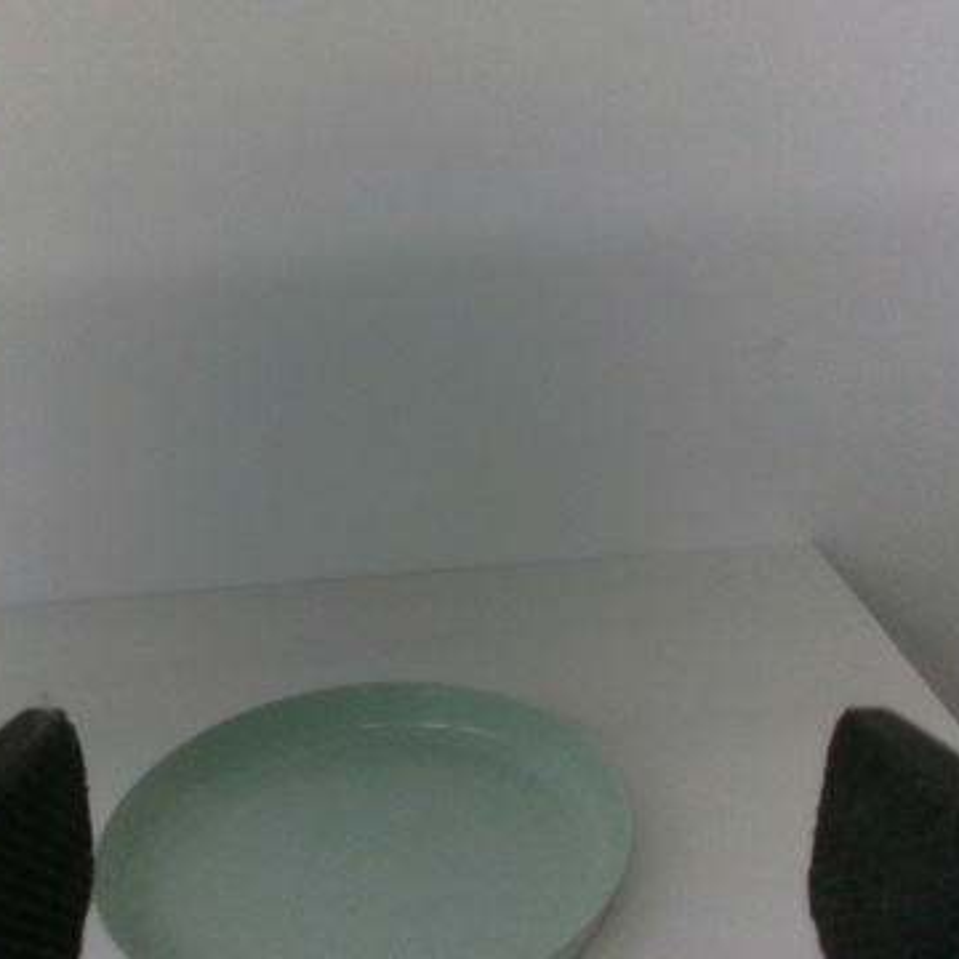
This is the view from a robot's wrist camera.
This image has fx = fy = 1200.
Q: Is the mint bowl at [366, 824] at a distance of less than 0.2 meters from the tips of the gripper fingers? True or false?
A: False
